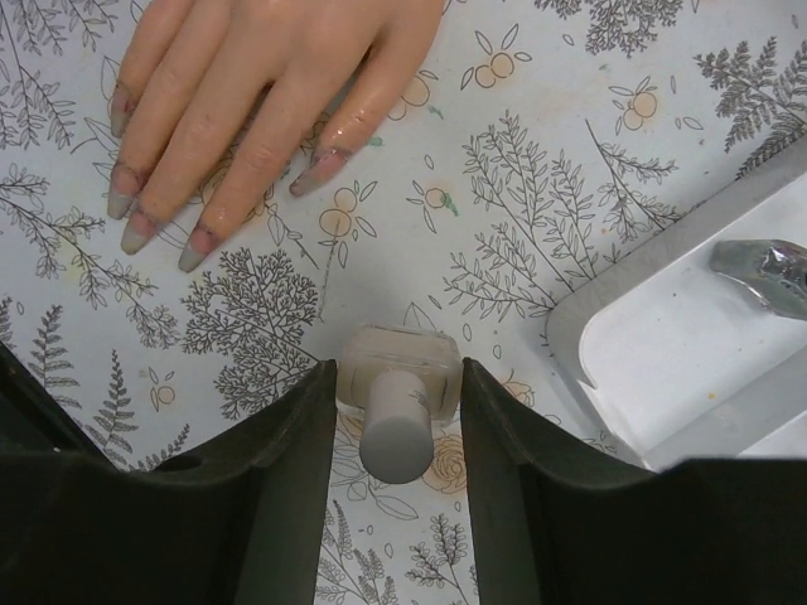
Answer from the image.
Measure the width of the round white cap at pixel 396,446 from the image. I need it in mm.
14 mm
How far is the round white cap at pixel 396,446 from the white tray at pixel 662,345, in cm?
About 16 cm, straight-line.
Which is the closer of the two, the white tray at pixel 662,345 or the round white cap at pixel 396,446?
The round white cap is closer.
